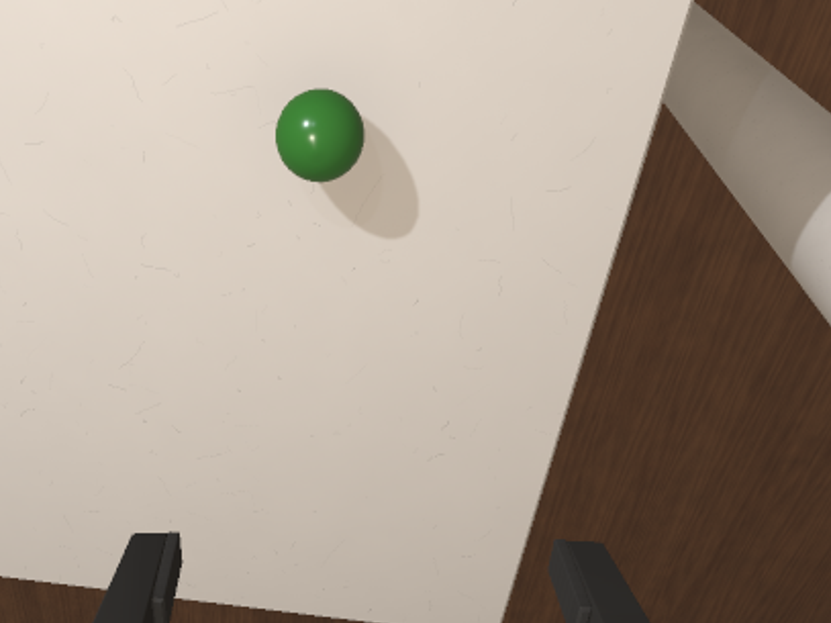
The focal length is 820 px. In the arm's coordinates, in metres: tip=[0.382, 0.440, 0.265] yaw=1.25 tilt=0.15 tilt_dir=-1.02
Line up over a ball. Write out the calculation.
Ball: at (319, 135)
Going straight down, the gripper lands at: (399, 76)
Error right in the image ≈ -0.034 m
Error up in the image ≈ -0.017 m
Image right, in the arm's axes = (cos(yaw), sin(yaw)) = (cos(1.25), sin(1.25)) = (0.315, 0.949)
Image up, in the arm's axes = (-sin(yaw), cos(yaw)) = (-0.949, 0.315)
Move = error right * image right + error up * image up = -0.034 * (0.315, 0.949) + (-0.017) * (-0.949, 0.315) = (0.005, -0.038) m
Target = tip + move = (0.382, 0.440) + (0.005, -0.038) = (0.387, 0.402) m
Length of the move = sqrt(0.005^2 + (-0.038)^2) = 0.038 m
Lined up to begin with (within 0.02 m)? 0.038 >= 0.02, so no
